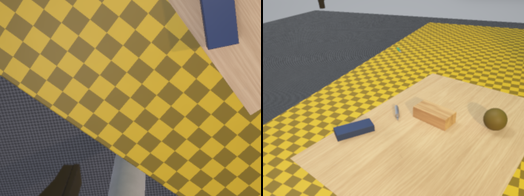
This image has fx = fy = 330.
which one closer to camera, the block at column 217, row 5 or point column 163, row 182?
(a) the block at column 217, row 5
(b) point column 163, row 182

a

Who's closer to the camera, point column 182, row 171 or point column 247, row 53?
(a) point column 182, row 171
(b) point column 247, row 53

b

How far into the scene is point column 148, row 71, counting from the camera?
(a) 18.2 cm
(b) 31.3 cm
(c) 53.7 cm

b

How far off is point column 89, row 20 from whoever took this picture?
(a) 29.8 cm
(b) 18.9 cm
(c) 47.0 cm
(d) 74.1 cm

a

